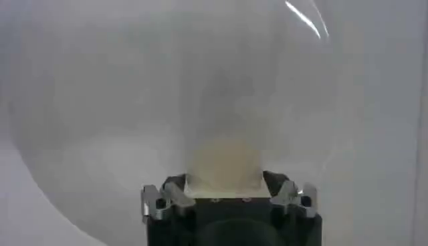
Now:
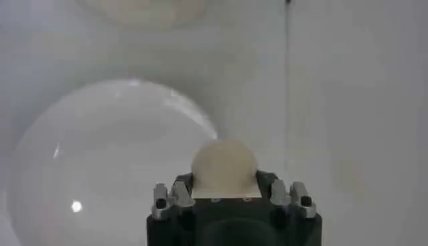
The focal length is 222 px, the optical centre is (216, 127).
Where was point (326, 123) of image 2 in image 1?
out of view
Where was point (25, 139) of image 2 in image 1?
[36, 14]
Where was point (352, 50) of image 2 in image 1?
out of view
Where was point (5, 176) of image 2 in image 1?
[19, 76]
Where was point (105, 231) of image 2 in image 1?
[172, 169]
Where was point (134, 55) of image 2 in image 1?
out of view
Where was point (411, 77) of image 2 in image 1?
out of view
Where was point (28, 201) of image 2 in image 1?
[58, 118]
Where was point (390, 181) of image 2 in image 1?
out of view
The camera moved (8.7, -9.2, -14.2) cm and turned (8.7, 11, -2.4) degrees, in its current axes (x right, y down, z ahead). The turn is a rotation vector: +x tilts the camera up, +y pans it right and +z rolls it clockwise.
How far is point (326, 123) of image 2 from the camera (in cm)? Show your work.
In image 1: out of view, so can't triangulate
Estimated depth ≈ 36.0 cm
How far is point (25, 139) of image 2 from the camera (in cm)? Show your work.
In image 1: (36, 14)
Lens distortion: small
Without the rotation = (36, 14) rotated by (-8.7, -11, 2.4) degrees = (-25, 28)
Shift in y = 28 − 139 = -111 px
Pixels from centre = 28 − 127 = -99 px
Depth = (focal length × move down − pixels from centre × move ahead) / shift = (222 × (-9.2) − (-99) × (-14.2)) / (-111) = (-2042.4 − 1405.8) / (-111) = -3448.2 / (-111) = 31.1 cm
